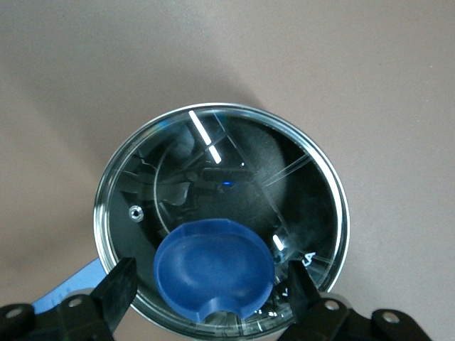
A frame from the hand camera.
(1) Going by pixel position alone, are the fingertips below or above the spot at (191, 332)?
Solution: Above
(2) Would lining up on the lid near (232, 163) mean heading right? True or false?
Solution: True
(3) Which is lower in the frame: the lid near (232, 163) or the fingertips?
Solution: The fingertips
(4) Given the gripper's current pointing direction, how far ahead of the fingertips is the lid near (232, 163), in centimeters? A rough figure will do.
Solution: 7 cm
